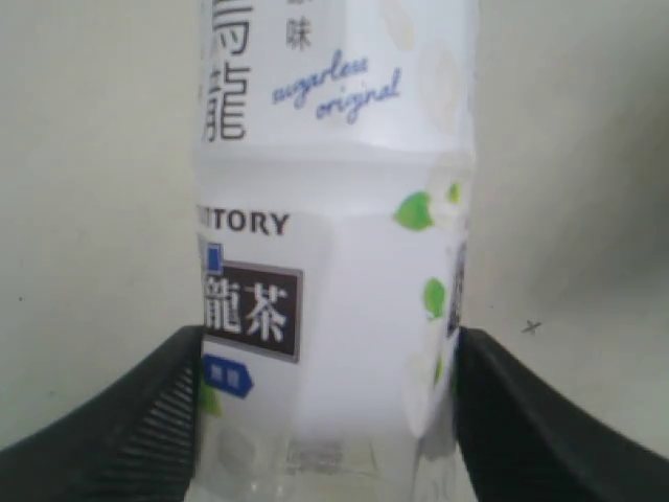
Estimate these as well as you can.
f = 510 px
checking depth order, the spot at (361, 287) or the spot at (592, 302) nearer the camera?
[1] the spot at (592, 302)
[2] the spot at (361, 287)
2
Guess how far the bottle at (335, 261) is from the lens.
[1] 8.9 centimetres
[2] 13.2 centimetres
1
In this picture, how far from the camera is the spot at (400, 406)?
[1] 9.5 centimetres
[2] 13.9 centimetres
1
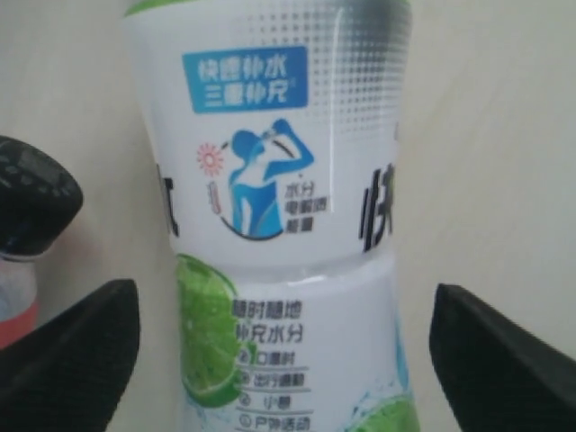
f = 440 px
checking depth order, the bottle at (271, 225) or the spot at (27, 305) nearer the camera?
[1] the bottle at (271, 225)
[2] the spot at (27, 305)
1
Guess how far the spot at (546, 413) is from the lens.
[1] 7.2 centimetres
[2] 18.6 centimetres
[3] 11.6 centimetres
1
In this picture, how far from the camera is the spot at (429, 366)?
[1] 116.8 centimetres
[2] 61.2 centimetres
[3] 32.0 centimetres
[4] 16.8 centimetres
4
